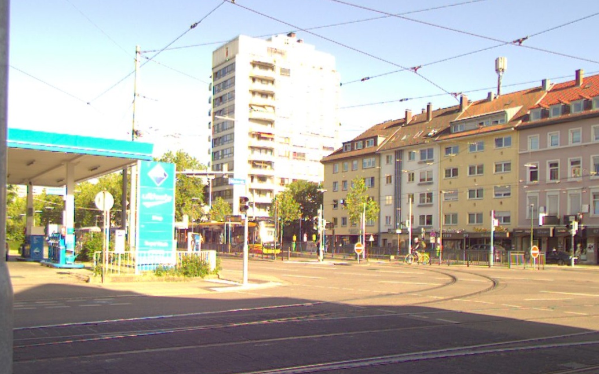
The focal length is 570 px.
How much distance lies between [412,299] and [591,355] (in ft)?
20.1

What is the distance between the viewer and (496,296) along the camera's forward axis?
14.4 metres

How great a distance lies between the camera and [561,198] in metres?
62.7

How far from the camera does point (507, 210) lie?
67364mm

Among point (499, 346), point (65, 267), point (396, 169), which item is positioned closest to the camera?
point (499, 346)

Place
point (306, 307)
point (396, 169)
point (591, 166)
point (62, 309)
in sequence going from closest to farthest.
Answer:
point (62, 309) < point (306, 307) < point (591, 166) < point (396, 169)

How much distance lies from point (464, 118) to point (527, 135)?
8840 mm

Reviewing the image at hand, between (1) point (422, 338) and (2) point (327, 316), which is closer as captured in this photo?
(1) point (422, 338)

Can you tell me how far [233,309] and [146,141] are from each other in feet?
48.7

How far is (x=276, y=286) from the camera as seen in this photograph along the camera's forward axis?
1652 cm

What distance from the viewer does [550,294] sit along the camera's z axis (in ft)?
49.5

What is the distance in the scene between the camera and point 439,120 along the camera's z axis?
261ft

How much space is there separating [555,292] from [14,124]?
61.4 ft

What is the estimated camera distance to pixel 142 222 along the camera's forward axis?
63.0 ft

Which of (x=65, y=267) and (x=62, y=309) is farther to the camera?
(x=65, y=267)

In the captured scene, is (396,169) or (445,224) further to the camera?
(396,169)

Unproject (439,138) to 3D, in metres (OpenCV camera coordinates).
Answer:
(17.46, -5.70, 75.51)

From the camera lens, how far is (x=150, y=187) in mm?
19331

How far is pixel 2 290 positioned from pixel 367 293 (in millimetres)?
9175

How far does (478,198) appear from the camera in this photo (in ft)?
231

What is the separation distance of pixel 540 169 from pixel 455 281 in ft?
163

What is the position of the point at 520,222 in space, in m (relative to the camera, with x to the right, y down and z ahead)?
(23.77, 3.90, 65.31)

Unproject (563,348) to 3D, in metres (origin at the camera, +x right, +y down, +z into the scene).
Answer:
(3.39, 2.03, 7.68)
